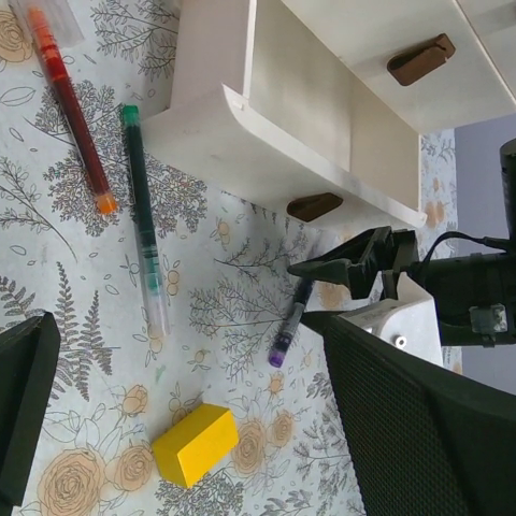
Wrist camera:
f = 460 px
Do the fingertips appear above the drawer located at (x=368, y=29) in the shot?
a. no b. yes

a

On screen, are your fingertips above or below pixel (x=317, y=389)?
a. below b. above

b

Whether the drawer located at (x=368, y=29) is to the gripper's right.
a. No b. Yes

b

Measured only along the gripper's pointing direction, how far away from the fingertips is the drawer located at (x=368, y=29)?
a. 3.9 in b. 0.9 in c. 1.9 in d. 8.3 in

d

